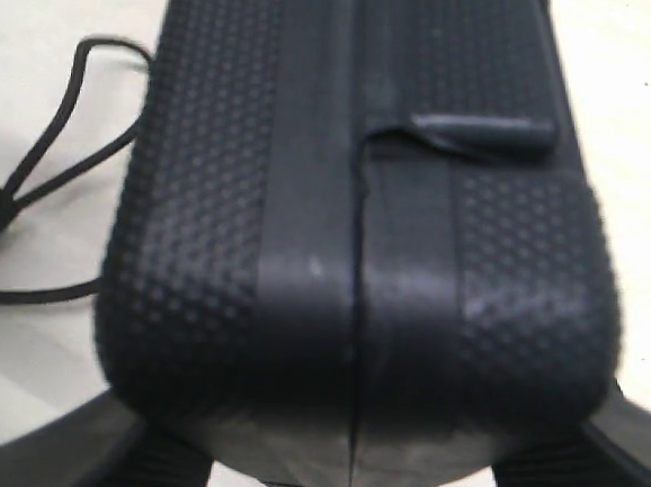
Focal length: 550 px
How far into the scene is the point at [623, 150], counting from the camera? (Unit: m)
The camera is 0.333 meters from the point at [623, 150].
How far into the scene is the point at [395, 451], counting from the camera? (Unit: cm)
Roughly 7.0 centimeters.
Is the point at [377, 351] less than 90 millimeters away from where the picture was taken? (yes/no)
Yes.
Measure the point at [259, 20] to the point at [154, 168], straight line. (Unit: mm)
It's about 24 millimeters.
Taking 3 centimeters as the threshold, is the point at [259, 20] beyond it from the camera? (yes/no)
Yes.
